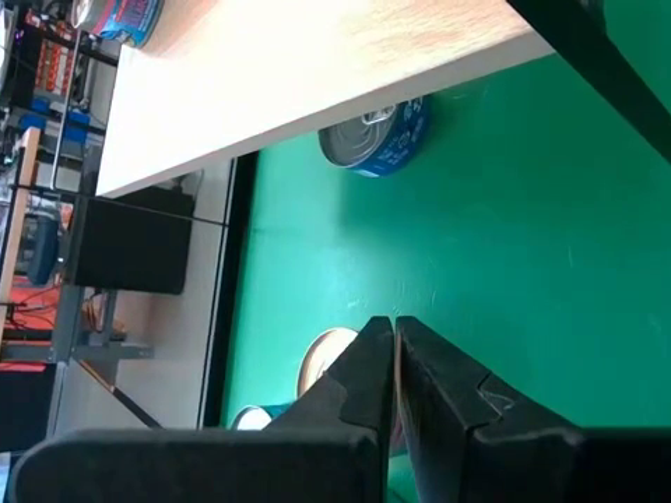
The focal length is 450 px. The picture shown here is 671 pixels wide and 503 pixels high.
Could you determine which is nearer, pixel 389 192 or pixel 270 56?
pixel 270 56

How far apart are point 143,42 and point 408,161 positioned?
221 millimetres

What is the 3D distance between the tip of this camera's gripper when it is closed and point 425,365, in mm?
32

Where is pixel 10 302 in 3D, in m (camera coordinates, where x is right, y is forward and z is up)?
(-1.727, 2.449, -0.272)

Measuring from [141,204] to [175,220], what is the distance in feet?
0.65

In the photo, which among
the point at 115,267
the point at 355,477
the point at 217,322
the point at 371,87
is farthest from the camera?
the point at 115,267

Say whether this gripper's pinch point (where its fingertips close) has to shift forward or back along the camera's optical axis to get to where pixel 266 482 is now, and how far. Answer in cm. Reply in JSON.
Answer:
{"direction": "back", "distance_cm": 7.3}

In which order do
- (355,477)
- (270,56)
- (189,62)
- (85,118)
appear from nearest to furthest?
(355,477)
(270,56)
(189,62)
(85,118)

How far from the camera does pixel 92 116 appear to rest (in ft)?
11.19

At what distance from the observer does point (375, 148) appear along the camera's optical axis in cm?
30.6

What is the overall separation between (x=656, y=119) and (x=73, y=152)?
352.7cm

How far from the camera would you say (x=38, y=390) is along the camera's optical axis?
384.2 centimetres

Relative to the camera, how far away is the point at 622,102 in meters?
0.12

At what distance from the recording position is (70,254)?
2.31m

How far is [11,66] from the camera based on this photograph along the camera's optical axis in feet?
8.64

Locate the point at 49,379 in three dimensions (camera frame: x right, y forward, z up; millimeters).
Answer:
(-2422, 3889, -1086)

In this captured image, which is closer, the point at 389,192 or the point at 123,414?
the point at 389,192

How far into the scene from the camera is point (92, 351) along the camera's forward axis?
9.183 ft

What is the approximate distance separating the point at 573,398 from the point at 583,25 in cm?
18.4

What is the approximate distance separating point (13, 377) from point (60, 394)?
1.587 feet

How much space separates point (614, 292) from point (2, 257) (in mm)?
2893

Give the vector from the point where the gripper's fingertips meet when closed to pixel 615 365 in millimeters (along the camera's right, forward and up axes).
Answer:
(117, 96, -33)

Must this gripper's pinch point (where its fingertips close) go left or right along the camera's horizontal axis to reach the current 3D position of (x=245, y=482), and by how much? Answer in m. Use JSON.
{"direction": "left", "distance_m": 0.021}

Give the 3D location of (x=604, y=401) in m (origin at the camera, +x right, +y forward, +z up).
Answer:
(0.127, 0.206, -0.071)

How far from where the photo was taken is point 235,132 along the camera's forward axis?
0.682ft

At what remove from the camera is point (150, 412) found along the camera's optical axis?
2832 mm

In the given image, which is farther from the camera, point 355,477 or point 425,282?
point 425,282
